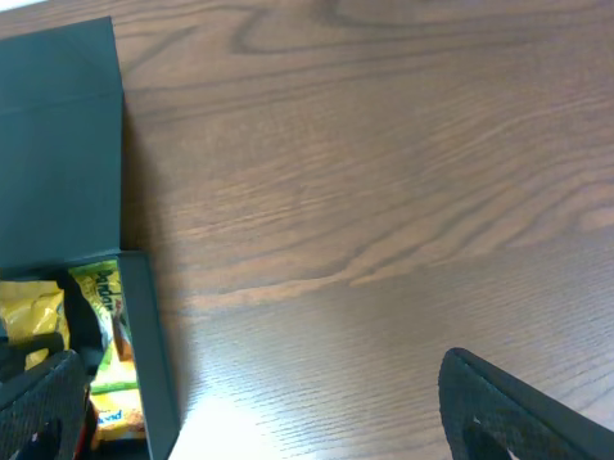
State whether the yellow Apollo snack packet at pixel (30, 300) appears left or right of the gripper.
left
How big is the gap between the gripper tips and the box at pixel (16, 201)?
0.345 meters
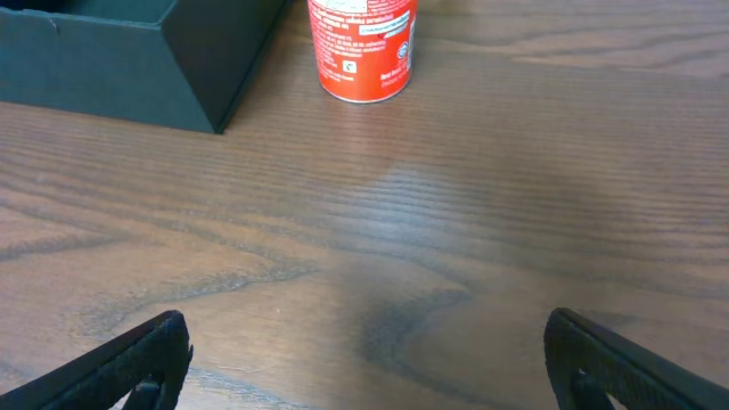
State whether the box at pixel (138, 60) appears left or right of the gripper.
left
How big is the gap between the gripper tips and the can?
0.170 meters
